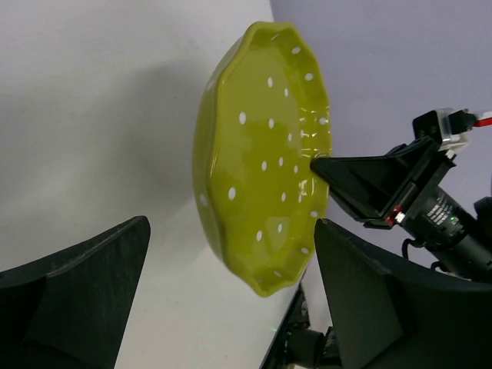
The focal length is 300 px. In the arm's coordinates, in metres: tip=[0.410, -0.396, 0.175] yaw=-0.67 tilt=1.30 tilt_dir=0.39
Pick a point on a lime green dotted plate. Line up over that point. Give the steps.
Lime green dotted plate: pixel (264, 122)
Spot straight below the gripper: (213, 223)
Error right in the image ≈ 0.066 m
Error up in the image ≈ 0.074 m
Image right, in the arm's axes = (cos(yaw), sin(yaw)) = (cos(-0.67), sin(-0.67)) = (0.784, -0.621)
Image up, in the arm's axes = (-sin(yaw), cos(yaw)) = (0.621, 0.784)
Move = error right × image right + error up × image up = 0.066 × (0.784, -0.621) + 0.074 × (0.621, 0.784) = (0.098, 0.017) m
New position = tip + move = (0.410, -0.396) + (0.098, 0.017) = (0.508, -0.379) m
Length of the move = √(0.098² + 0.017²) = 0.099 m
Lined up before moving (within 0.02 m)? 0.099 ≥ 0.02, so no
